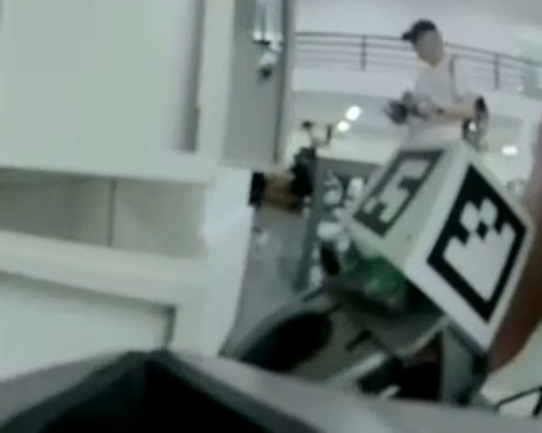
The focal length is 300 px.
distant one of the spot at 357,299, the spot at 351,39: the spot at 351,39
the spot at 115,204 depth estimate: 38.2 centimeters
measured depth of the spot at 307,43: 575.8 centimeters
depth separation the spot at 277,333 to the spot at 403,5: 522.6 centimeters
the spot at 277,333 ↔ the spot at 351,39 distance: 670.0 centimeters
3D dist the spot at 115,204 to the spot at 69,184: 9.6 centimeters
